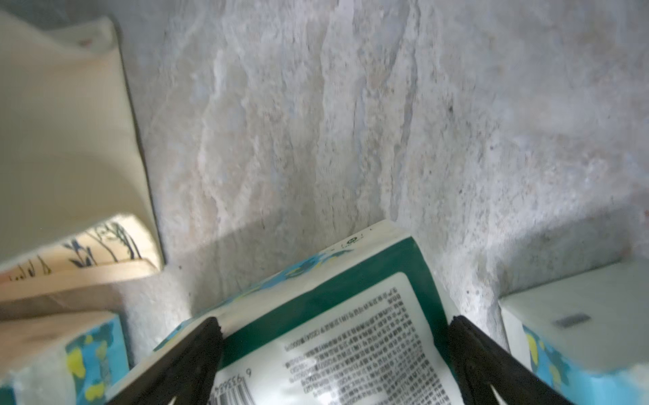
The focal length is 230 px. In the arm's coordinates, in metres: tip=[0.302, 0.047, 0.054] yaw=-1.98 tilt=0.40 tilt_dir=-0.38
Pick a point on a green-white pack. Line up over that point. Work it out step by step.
Green-white pack: pixel (333, 315)
Going straight down, the gripper lands at: (332, 329)
Gap right in the image ≈ 0.000 m
Gap up in the image ≈ 0.012 m
Image right, in the arm's axes = (cos(yaw), sin(yaw)) = (cos(-1.98), sin(-1.98)) = (-0.398, -0.917)
Image up, in the arm's axes = (-sin(yaw), cos(yaw)) = (0.917, -0.398)
Move = gap right × image right + gap up × image up = 0.000 × (-0.398, -0.917) + 0.012 × (0.917, -0.398) = (0.011, -0.005) m
Goal = tip + move = (0.302, 0.047) + (0.011, -0.005) = (0.313, 0.042) m
Length of the move = √(0.011² + (-0.005)²) = 0.012 m
Lined up before moving (within 0.02 m)? 0.012 < 0.02, so yes
